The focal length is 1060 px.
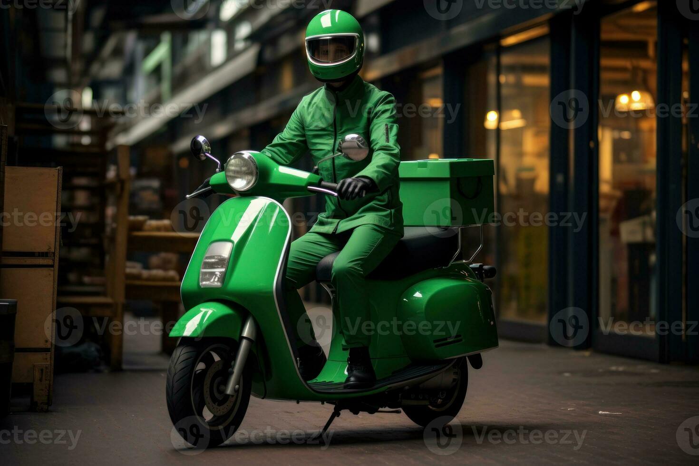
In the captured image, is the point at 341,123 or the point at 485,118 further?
the point at 485,118

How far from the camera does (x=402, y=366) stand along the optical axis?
18.7 ft

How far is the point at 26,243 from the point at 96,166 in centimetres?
529

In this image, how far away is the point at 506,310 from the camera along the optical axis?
40.0 feet

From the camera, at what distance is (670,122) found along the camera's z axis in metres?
9.23

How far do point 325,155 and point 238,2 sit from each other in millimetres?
18698

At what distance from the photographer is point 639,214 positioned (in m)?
9.86

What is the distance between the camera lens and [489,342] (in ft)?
19.6

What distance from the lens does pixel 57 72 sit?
29.3 m

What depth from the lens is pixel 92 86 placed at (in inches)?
2291

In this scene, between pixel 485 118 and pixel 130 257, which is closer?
pixel 485 118

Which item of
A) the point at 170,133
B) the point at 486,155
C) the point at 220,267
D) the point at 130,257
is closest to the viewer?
the point at 220,267

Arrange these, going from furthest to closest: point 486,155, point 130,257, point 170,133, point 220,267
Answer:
point 170,133 → point 130,257 → point 486,155 → point 220,267

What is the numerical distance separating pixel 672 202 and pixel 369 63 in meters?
6.85

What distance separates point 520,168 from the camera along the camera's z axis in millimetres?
11812

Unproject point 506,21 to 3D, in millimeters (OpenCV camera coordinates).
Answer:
(1686, -2273, 11414)

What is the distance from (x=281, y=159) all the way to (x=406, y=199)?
826 mm

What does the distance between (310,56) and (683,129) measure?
471cm

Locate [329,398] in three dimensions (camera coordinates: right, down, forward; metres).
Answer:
(-0.10, 0.82, 5.27)

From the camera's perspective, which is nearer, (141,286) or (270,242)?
(270,242)

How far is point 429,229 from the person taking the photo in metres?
5.89

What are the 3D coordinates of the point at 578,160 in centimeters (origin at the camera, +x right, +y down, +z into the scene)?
(226, -71, 1046)

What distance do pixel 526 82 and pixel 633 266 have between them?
270 cm
